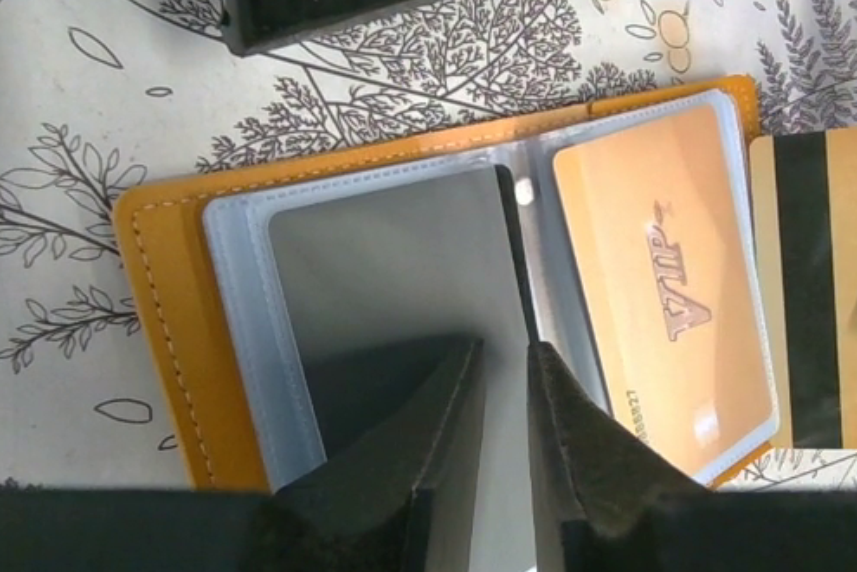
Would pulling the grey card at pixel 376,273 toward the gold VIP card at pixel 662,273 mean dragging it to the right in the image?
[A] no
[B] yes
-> B
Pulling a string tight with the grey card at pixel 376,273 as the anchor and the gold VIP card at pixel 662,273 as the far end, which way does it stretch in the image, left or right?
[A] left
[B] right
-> B
